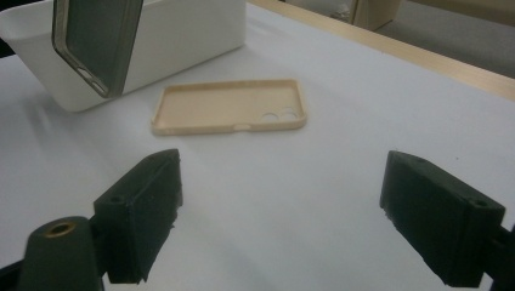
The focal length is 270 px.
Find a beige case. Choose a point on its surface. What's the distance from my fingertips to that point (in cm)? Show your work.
Where the fingertips would meet: at (278, 160), depth ≈ 11.2 cm
Beige case: at (231, 106), depth ≈ 30.6 cm
Ahead = object depth - fingertip depth = 30.6 - 11.2 = 19.4 cm
Right of the fingertips ≈ -3.9 cm
Down from the fingertips ≈ -5.2 cm
Distance = √(ahead² + right² + down²) = √(19.4² + (-3.9)² + (-5.2)²) = 20.5 cm
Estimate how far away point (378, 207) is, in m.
0.210
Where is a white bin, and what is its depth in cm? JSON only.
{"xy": [182, 36], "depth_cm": 33.1}
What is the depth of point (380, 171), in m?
0.234
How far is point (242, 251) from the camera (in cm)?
19.3
